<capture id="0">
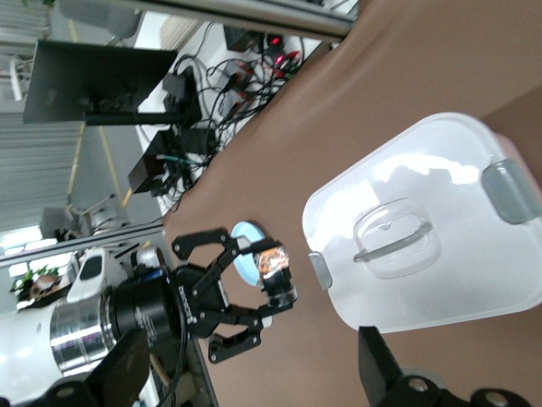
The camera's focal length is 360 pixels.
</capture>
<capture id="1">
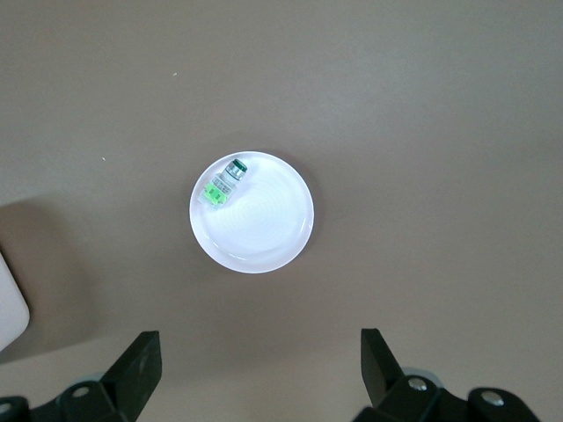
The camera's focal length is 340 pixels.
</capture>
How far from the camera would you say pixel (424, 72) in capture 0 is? 56.0 cm
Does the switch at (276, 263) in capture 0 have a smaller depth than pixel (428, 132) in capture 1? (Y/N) Y
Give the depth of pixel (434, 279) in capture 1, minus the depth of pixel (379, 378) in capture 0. 41.1 cm
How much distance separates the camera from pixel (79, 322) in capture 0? 33.9 cm
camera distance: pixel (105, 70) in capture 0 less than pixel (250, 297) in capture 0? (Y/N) Y
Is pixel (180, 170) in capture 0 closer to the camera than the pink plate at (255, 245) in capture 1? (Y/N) N
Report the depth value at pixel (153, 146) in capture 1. 50.3 cm
